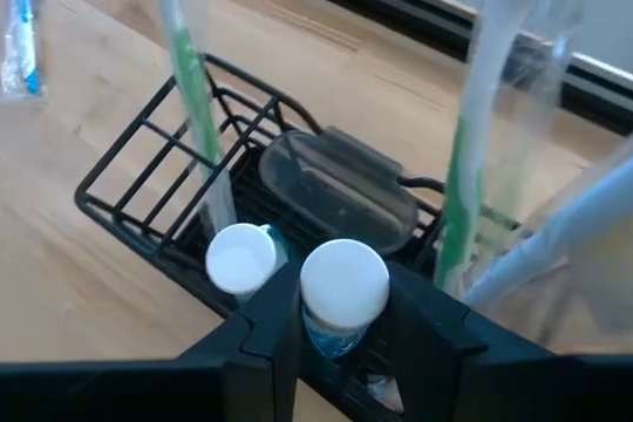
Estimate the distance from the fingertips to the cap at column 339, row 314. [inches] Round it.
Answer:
roughly 1 in
